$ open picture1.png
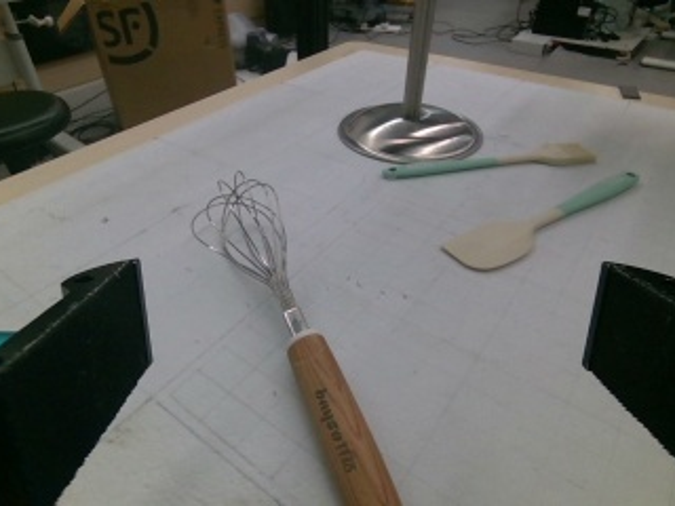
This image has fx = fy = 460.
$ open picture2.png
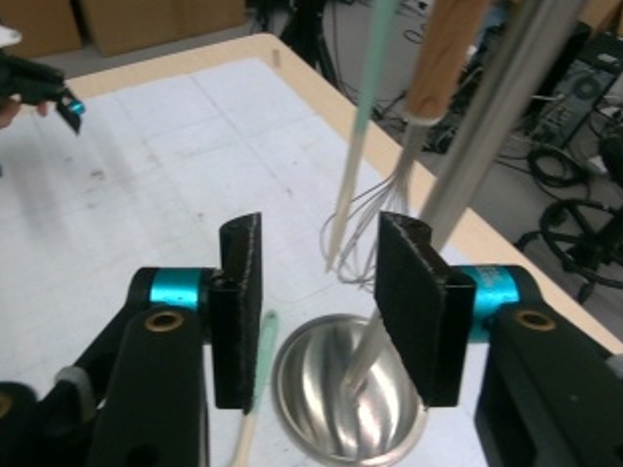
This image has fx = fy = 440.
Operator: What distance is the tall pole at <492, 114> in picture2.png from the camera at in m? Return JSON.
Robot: {"result_m": 0.169}
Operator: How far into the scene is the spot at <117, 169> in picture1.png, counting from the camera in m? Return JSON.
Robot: {"result_m": 0.419}
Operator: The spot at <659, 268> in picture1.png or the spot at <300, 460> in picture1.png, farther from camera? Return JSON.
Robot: {"result": "spot at <659, 268> in picture1.png"}
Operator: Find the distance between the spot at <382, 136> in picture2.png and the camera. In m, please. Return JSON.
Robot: {"result_m": 0.689}
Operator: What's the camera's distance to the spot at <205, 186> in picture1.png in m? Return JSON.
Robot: {"result_m": 0.396}
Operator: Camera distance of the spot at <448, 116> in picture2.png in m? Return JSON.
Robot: {"result_m": 1.772}
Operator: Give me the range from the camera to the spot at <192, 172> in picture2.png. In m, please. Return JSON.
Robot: {"result_m": 0.570}
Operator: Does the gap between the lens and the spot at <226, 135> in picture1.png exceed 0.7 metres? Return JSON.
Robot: {"result": false}
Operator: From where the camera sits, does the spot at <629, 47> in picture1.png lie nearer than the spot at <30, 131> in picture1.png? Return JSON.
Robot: {"result": false}
